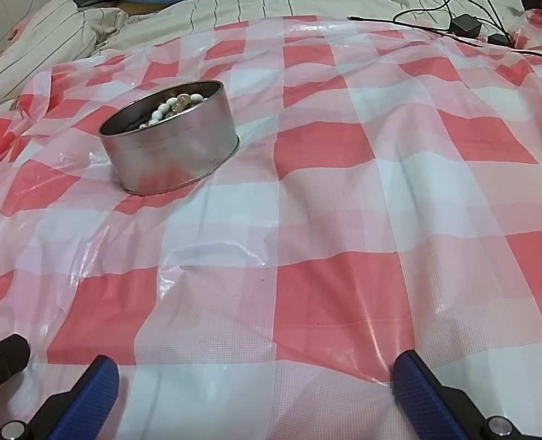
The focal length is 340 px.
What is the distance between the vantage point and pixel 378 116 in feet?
0.693

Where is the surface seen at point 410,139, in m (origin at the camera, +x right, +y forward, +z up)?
(0.080, 0.181, 0.048)

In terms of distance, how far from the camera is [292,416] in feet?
0.311

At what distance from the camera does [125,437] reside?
0.094 meters

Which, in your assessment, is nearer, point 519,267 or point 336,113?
point 519,267

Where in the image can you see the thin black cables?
(432, 30)

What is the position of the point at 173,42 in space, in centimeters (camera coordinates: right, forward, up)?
(-15.8, 50.1, 30.5)

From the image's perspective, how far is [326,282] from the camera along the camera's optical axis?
0.133 m

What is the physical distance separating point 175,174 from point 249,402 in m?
0.156

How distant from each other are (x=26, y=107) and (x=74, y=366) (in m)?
0.452

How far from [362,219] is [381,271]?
2.8 centimetres

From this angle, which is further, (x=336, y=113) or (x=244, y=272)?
(x=336, y=113)

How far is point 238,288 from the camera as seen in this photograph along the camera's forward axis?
0.138 meters

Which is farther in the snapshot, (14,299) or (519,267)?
(14,299)

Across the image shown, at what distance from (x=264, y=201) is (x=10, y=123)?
0.490 meters

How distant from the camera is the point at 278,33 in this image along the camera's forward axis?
46.4cm

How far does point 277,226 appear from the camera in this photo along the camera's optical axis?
0.520 ft

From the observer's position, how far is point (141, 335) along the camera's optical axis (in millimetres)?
126
